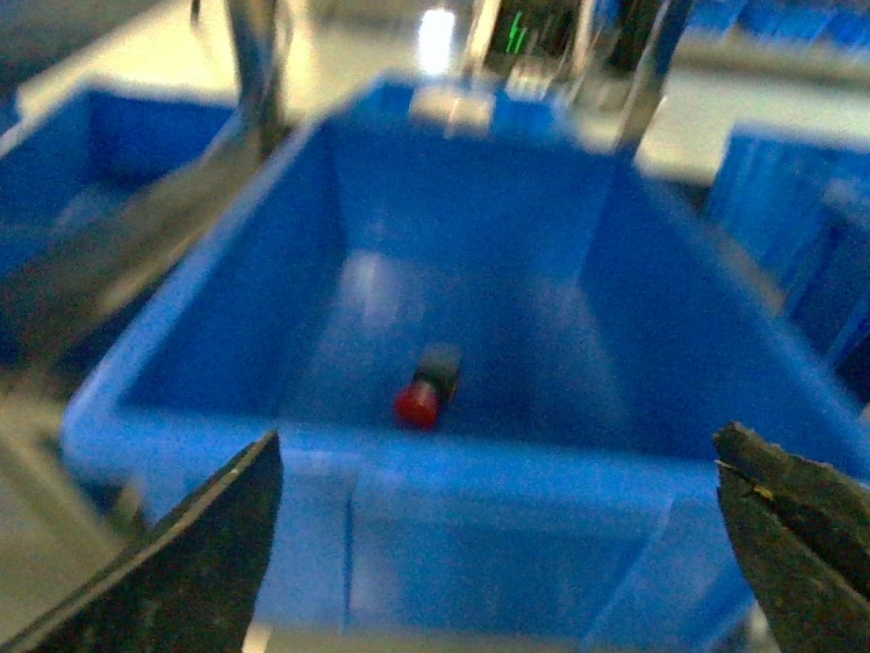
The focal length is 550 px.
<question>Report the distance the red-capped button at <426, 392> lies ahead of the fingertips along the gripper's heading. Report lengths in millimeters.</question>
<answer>289 mm.</answer>
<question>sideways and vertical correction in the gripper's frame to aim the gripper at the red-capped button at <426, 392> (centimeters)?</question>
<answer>2.4 cm to the left, 19.6 cm down.</answer>
